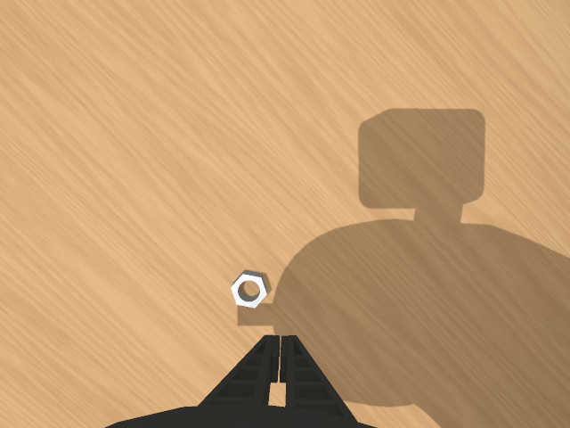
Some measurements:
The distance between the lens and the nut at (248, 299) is 14.5 centimetres.
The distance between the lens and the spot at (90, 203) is 14.3 centimetres.
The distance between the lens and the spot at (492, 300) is 15.1 centimetres.
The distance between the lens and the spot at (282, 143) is 14.3 centimetres.
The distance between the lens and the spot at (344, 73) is 14.1 centimetres.
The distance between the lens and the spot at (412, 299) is 15.0 centimetres.
